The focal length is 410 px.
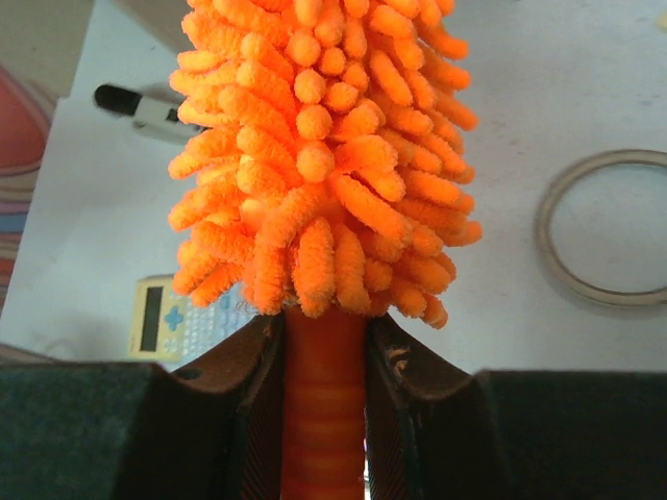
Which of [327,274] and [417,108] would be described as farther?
[417,108]

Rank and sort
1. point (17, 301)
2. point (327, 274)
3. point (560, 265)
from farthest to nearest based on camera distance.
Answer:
point (17, 301)
point (560, 265)
point (327, 274)

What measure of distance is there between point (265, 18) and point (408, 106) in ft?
0.142

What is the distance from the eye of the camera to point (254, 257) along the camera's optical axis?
0.100 m

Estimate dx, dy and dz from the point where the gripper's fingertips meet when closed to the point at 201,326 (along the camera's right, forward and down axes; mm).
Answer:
(-109, 199, 44)

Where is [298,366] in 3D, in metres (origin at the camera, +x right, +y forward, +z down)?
(-0.009, 0.109, 0.030)

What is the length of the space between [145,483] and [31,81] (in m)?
0.664

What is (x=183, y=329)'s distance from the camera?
35.7cm

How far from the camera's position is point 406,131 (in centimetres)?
11.4

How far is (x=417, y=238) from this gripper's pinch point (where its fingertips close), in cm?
5.2

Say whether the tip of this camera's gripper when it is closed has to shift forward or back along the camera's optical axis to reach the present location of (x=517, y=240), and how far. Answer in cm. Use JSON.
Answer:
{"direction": "forward", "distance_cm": 11.6}

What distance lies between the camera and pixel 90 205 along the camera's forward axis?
48.8 cm

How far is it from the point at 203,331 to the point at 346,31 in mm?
292

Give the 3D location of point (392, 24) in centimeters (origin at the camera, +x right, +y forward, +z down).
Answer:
(1.6, 11.1, -6.2)

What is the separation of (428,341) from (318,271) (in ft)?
0.667

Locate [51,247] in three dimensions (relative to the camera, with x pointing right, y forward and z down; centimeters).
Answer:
(-34.8, 50.7, -0.9)

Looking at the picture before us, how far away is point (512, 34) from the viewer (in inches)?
11.68

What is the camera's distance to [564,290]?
0.248 m

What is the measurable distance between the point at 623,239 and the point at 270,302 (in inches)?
9.26

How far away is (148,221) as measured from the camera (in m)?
0.434

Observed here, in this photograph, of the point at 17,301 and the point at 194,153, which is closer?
the point at 194,153

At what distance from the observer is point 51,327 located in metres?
0.472

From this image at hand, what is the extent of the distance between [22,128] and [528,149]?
672 millimetres

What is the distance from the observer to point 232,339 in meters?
0.101

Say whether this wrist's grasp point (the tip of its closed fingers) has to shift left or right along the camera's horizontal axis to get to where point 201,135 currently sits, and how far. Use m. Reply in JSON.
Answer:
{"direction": "left", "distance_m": 0.032}

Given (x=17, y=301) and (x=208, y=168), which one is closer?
(x=208, y=168)

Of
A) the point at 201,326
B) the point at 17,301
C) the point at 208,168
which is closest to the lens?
the point at 208,168
